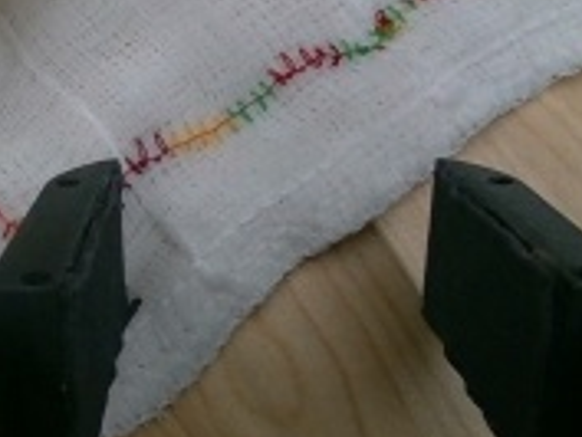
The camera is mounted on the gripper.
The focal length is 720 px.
What's the camera's distance to the spot at pixel (508,57)? Give it in centimeters.

12.7 cm.

What's the camera's distance to the spot at pixel (478,73)? Give it in centimeters.

12.5 cm.

What's the camera's distance to the spot at pixel (212,54)? Give it in centimeters.

11.9 cm.

